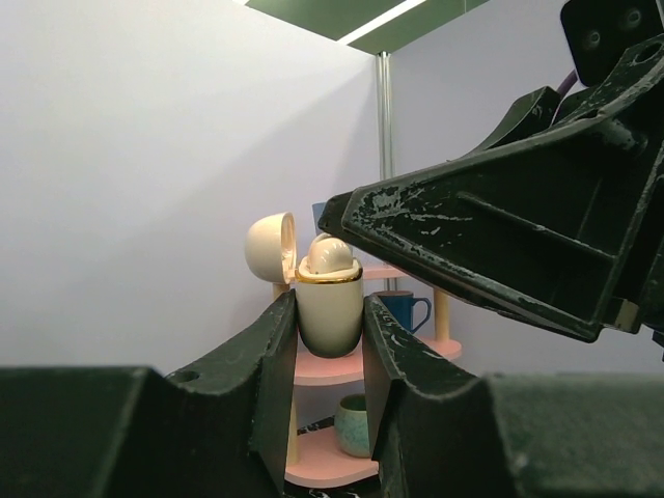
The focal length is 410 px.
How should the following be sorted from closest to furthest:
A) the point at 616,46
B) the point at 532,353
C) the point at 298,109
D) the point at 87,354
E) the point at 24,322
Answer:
the point at 616,46
the point at 24,322
the point at 87,354
the point at 532,353
the point at 298,109

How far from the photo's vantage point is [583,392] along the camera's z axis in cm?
3.3

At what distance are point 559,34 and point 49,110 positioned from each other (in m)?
0.921

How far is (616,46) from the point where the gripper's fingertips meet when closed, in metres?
0.165

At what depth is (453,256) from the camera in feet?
0.406

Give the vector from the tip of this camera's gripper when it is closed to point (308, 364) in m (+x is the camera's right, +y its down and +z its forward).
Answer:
(-0.043, 0.182, 0.579)

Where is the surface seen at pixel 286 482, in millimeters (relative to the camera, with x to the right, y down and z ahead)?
(-79, 392, 683)

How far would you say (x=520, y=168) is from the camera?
0.127 m

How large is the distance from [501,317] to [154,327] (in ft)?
2.313

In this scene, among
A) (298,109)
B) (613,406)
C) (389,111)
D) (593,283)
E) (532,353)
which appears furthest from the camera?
(389,111)

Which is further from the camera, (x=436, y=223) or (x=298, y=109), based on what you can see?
(x=298, y=109)

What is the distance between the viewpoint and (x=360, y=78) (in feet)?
3.447

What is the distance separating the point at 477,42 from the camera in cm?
91.2

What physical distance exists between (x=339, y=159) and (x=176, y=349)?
1.878 ft

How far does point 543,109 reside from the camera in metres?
0.172

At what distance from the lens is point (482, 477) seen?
37 mm

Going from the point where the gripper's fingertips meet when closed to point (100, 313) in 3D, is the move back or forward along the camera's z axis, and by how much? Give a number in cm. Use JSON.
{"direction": "forward", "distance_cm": 49.2}

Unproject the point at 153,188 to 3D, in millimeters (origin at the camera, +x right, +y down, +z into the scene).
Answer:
(-313, -112, 697)

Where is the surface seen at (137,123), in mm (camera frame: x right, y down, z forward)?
(-332, -218, 679)

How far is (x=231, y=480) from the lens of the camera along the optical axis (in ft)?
0.207

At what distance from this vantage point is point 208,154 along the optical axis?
765 mm

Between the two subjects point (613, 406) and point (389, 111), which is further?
point (389, 111)

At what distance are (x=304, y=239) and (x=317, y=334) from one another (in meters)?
0.803

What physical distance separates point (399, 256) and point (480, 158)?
0.128 feet

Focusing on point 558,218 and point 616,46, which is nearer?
point 558,218

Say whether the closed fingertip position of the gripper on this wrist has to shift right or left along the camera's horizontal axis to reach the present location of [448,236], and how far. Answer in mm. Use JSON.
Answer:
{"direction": "right", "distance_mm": 37}

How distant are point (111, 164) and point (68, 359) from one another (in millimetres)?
313
